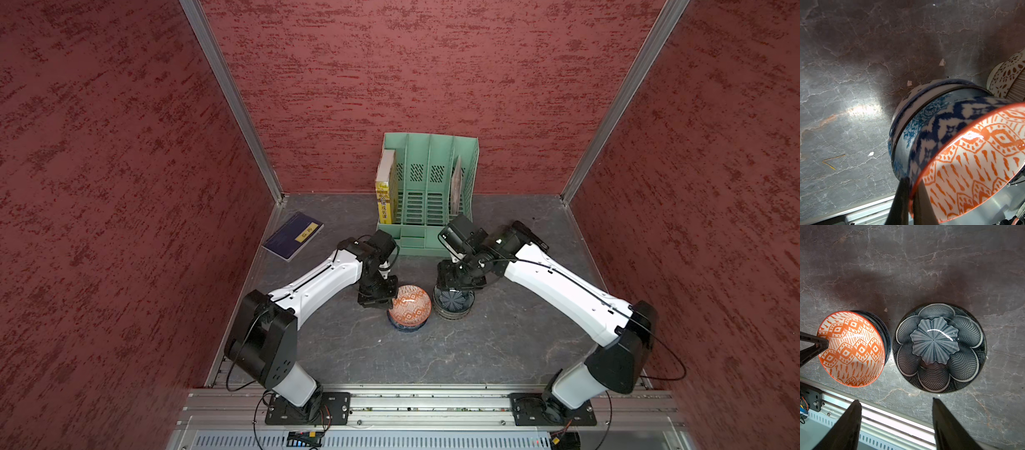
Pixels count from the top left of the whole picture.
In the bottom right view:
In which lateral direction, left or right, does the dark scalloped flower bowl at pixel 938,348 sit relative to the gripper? right
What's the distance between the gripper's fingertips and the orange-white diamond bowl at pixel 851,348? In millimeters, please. 176
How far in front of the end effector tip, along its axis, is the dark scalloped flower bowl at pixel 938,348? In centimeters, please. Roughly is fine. 11
